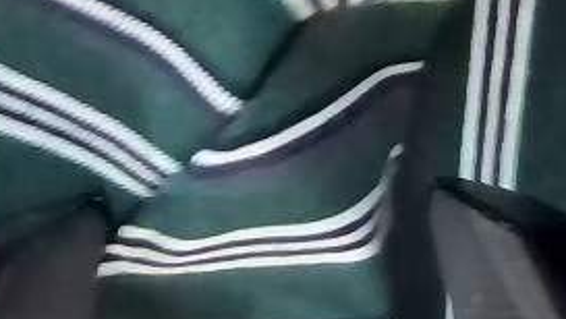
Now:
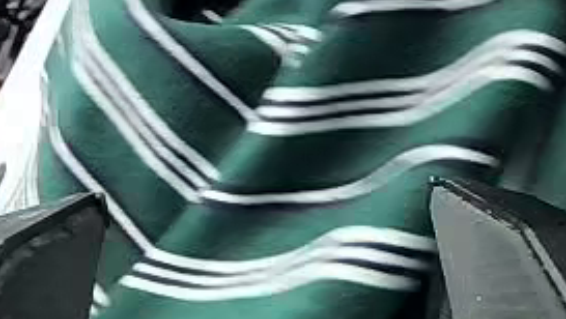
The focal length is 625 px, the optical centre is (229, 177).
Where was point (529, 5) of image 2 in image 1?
moved
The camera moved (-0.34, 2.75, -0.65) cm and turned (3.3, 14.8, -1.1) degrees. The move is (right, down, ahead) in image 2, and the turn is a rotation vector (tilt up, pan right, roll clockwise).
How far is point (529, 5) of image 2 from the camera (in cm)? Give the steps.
Same point in image 1: it moved, so can't triangulate
Depth by eye ≈ 12.5 cm
